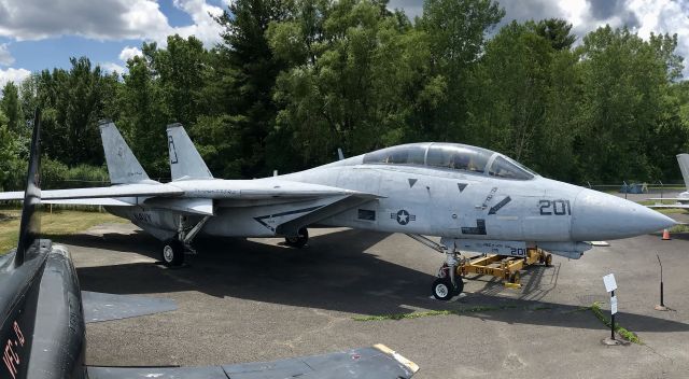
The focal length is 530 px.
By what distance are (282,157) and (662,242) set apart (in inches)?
799

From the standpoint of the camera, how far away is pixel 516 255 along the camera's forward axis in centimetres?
998

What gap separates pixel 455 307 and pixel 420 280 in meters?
2.32

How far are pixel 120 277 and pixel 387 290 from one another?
6060 mm

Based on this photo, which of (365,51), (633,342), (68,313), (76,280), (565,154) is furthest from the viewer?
(565,154)

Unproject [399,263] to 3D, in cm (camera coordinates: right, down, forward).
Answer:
(148, 197, 1411)

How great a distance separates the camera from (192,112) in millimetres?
36062

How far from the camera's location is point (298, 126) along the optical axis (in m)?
28.5

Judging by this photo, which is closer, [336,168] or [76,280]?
[76,280]

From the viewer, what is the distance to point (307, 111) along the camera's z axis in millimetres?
27516

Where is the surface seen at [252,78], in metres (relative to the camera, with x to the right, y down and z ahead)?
(-5.35, -6.47, 30.64)

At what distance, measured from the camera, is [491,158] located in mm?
10305

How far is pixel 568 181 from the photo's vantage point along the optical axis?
42.2 m

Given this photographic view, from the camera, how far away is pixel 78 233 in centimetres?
1764

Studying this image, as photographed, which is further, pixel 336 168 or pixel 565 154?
pixel 565 154

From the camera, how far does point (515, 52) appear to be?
35.6m

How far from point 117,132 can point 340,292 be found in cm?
976

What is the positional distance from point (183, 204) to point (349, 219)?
4088 millimetres

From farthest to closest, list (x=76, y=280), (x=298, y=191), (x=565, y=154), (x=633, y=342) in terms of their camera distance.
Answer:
1. (x=565, y=154)
2. (x=298, y=191)
3. (x=633, y=342)
4. (x=76, y=280)

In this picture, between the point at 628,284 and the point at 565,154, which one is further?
the point at 565,154

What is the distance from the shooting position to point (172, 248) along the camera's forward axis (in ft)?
42.8

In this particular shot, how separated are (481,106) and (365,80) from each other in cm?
931

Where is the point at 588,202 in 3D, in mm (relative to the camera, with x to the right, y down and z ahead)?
(4221, 233, 9133)
